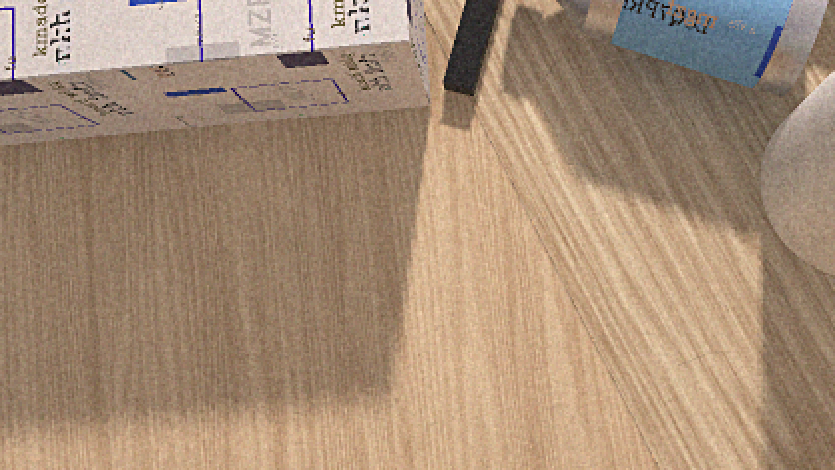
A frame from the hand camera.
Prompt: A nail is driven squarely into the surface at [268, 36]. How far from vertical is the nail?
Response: Roughly 0°.

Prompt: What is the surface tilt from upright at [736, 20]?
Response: Roughly 60°.

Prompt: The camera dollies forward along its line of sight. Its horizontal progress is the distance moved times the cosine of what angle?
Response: Roughly 81°.

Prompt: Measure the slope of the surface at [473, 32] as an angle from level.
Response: Roughly 0°.

